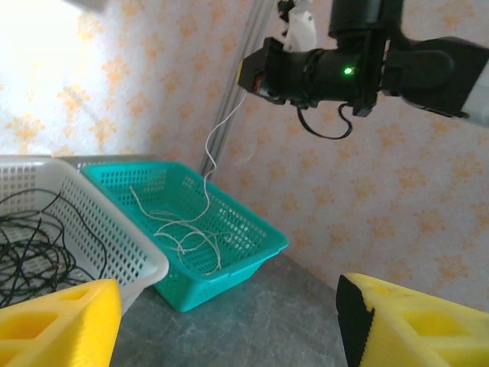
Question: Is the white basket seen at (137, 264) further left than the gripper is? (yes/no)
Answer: yes

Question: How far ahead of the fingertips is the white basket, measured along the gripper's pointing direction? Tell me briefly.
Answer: 10.9 in in the pointing direction.

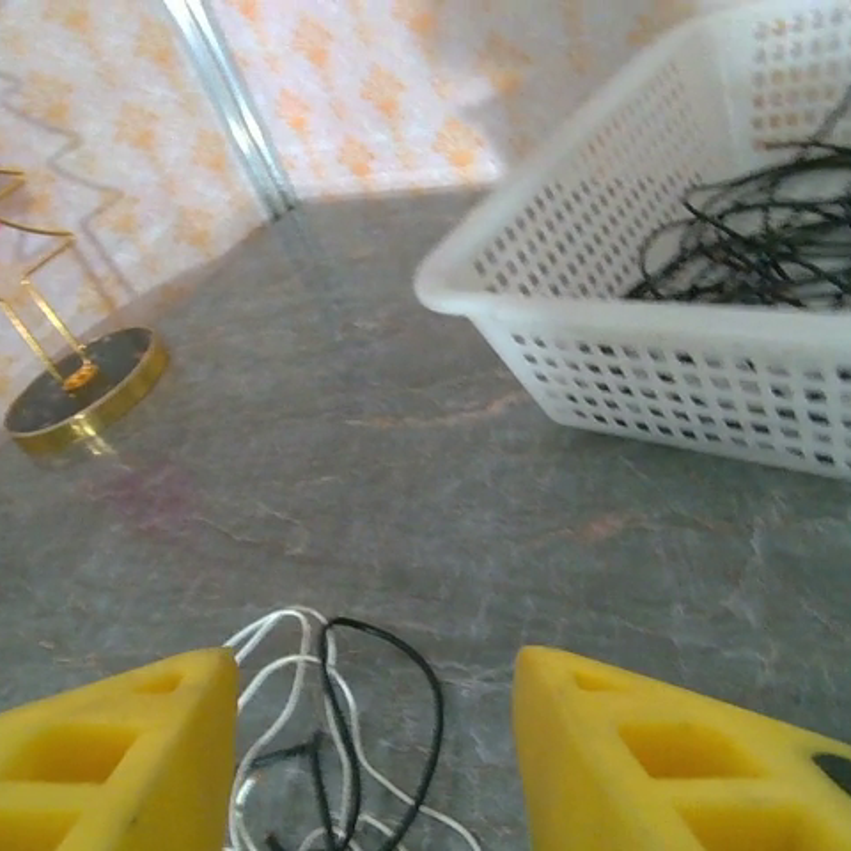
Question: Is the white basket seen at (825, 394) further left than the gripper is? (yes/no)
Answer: no

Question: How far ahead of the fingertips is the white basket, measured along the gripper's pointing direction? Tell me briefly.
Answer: 5.5 in in the pointing direction.

